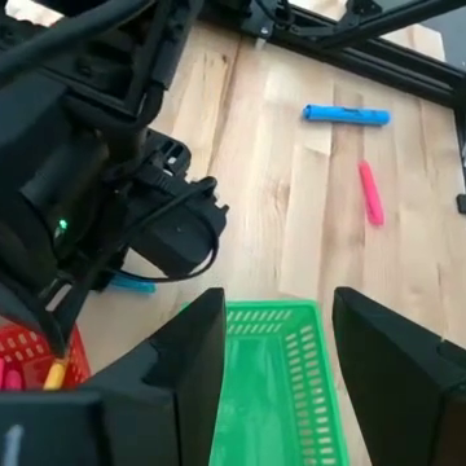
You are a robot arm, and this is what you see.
In the camera picture, the jaws need to travel toward the green basket at pixel (272, 376) by going down.
